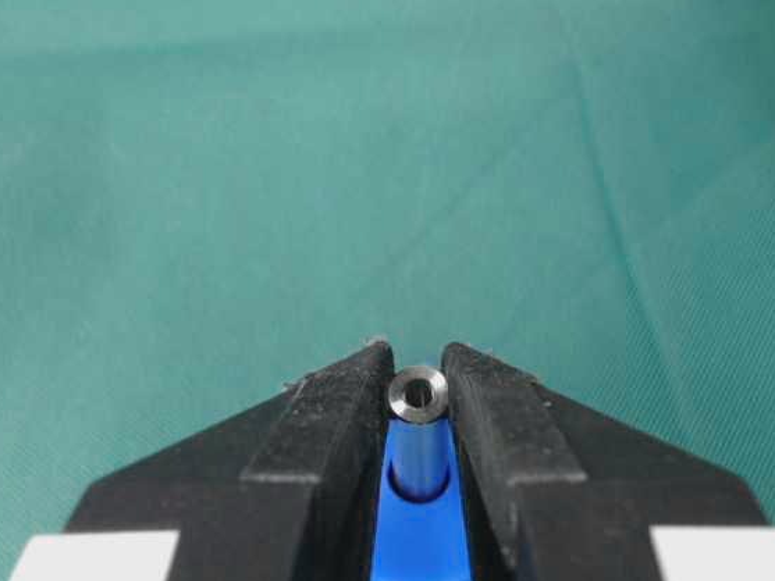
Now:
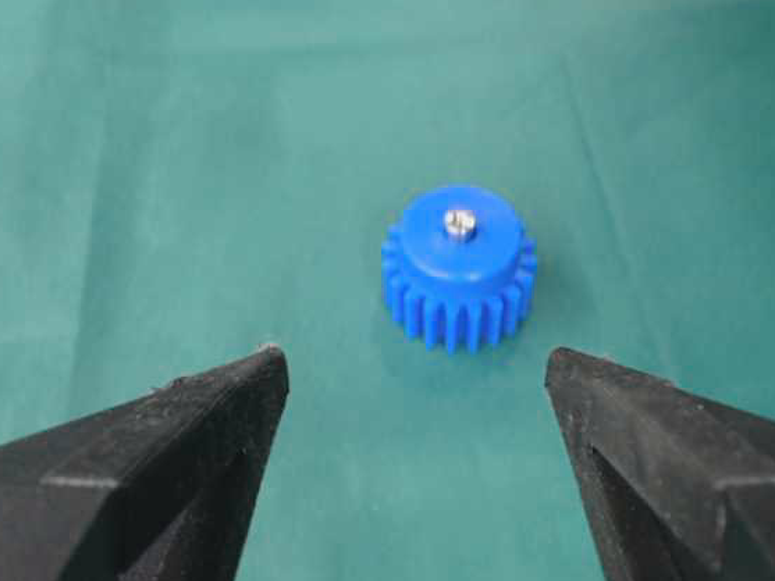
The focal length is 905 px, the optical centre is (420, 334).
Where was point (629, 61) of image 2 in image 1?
[672, 72]
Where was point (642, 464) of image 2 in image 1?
on the gripper
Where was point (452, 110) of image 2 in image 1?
[397, 165]
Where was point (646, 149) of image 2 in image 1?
[708, 232]
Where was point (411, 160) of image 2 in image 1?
[331, 262]
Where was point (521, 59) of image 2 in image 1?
[503, 69]
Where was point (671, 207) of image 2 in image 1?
[754, 342]
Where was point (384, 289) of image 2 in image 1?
hidden
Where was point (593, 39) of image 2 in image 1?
[614, 33]
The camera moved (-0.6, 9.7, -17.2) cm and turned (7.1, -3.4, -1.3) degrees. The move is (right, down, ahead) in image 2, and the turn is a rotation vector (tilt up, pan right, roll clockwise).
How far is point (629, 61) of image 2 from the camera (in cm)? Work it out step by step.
Same point in image 1: (672, 72)
Lens distortion: small
With the camera's turn undone = (672, 72) rotated by (-7.1, 3.4, 1.3) degrees = (728, 193)
Parallax in y = 193 - 61 = 132 px
Pixels from centre = 193 - 334 = -141 px
Depth = (focal length * move down - pixels from centre * move ahead) / parallax = (905 * 9.7 - (-141) * (-17.2)) / 132 = (8778.5 - 2425.2) / 132 = 6353.3 / 132 = 48.1 cm
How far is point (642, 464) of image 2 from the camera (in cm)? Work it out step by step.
Same point in image 1: it moves with the camera, so can't triangulate
Estimated depth: about 10.9 cm
